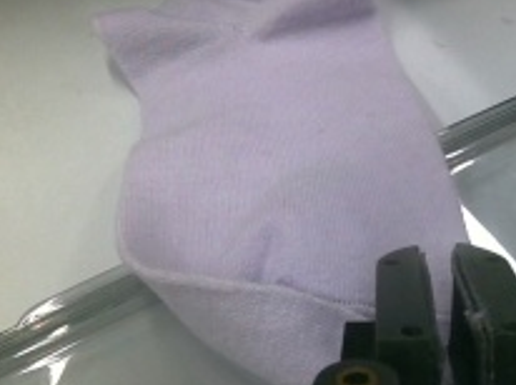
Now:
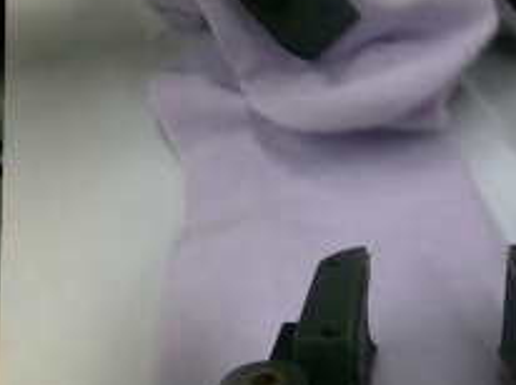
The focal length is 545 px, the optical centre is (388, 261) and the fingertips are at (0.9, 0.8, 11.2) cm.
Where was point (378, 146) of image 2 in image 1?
[315, 51]
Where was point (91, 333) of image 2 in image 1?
[58, 227]
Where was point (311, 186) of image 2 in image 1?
[255, 90]
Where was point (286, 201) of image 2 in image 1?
[233, 105]
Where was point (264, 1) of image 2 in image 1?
out of view
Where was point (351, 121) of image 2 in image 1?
[286, 25]
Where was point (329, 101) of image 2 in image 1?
[260, 7]
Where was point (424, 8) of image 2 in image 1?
out of view
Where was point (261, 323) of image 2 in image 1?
[215, 203]
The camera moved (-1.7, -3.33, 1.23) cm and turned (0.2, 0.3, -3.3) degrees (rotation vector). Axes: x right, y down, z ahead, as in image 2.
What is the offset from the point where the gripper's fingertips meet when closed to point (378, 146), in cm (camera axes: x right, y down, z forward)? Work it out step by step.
In image 1: (315, 51)
Lens distortion: small
With the camera's turn undone = (315, 51) rotated by (-0.2, -0.3, 3.3) degrees = (324, 49)
Disparity in y = 49 - 146 = -97 px
Pixels from centre = 49 - 261 = -212 px
Depth = (focal length * move down - pixels from centre * move ahead) / disparity = (545 * (-3.33) - (-212) * 1.23) / (-97) = (-1814.85 - (-260.76)) / (-97) = -1554.09 / (-97) = 16.0 cm
Right of the camera = (x - centre x) * depth / focal length = (378 - 388) * 16.0 / 545 = -0.3 cm
Down from the camera = (y - centre y) * depth / focal length = (146 - 261) * 16.0 / 545 = -3.4 cm
Offset = (right, down, depth) - fingertips = (-0.3, -3.4, 16.0) - (0.9, 0.8, 11.2) = (-1.2, -4.2, 4.8) cm
Would closing now pinch that exact spot? no
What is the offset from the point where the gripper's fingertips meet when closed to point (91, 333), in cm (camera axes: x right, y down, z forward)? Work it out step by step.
In image 1: (58, 227)
Lens distortion: small
With the camera's turn undone = (58, 227) rotated by (-0.2, -0.3, 3.3) degrees = (57, 210)
Disparity in y = 210 - 333 = -123 px
Pixels from centre = 210 - 261 = -51 px
Depth = (focal length * move down - pixels from centre * move ahead) / disparity = (545 * (-3.33) - (-51) * 1.23) / (-123) = (-1814.85 - (-62.73)) / (-123) = -1752.12 / (-123) = 14.2 cm
Right of the camera = (x - centre x) * depth / focal length = (91 - 388) * 14.2 / 545 = -7.7 cm
Down from the camera = (y - centre y) * depth / focal length = (333 - 261) * 14.2 / 545 = 1.9 cm
Offset = (right, down, depth) - fingertips = (-7.7, 1.9, 14.2) - (0.9, 0.8, 11.2) = (-8.6, 1.1, 3.0) cm
Would closing now pinch that exact spot? no
